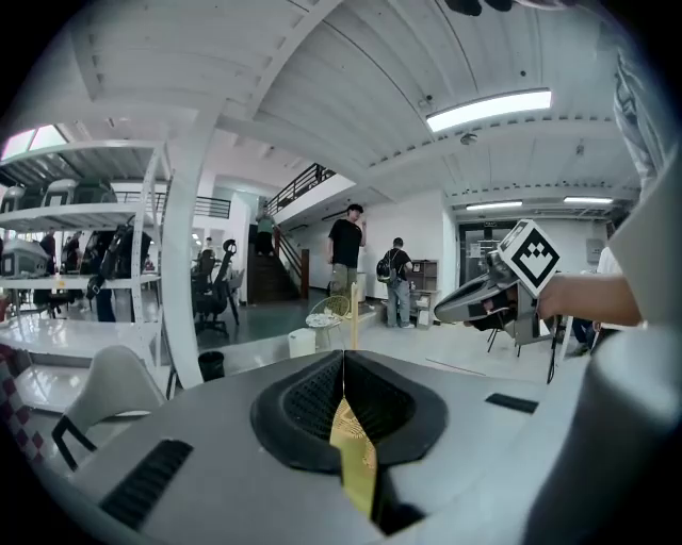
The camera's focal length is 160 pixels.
point (x=262, y=337) depth from viewpoint: 1.7 meters
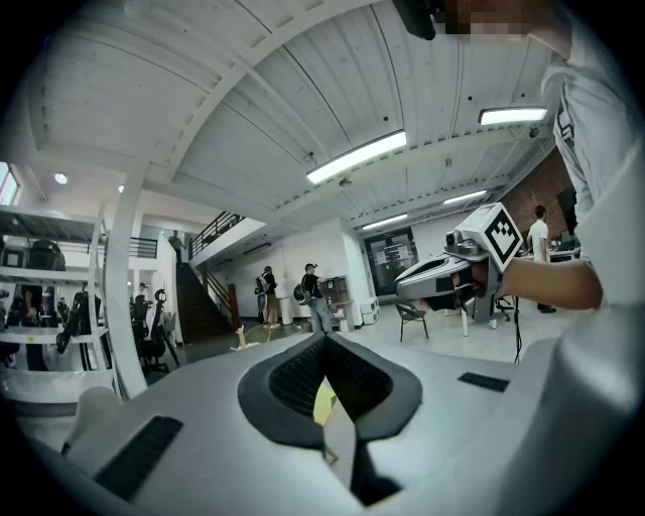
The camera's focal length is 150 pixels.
point (x=372, y=318) depth from viewpoint: 3.4 meters
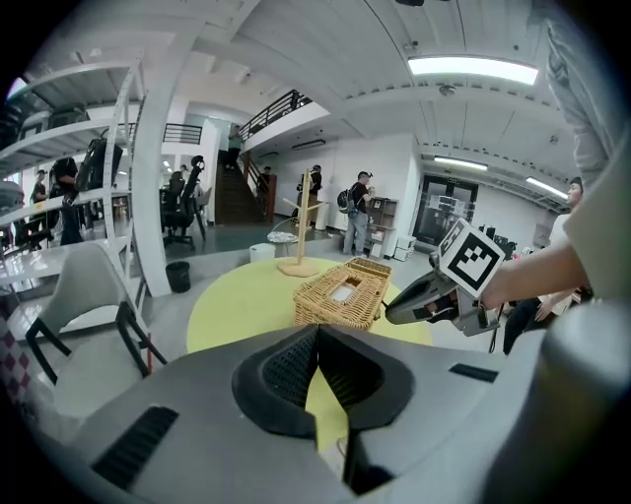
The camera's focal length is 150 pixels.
point (x=403, y=196) depth from viewpoint: 2.7 meters
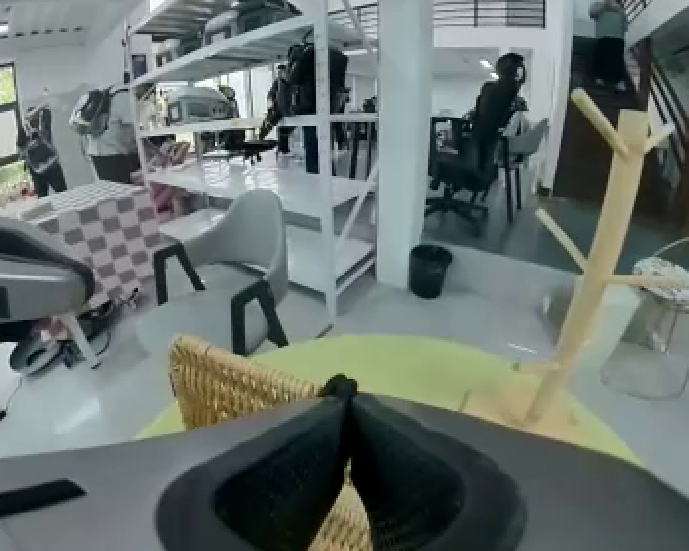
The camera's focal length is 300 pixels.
point (x=411, y=79) depth from viewpoint: 1.3 meters
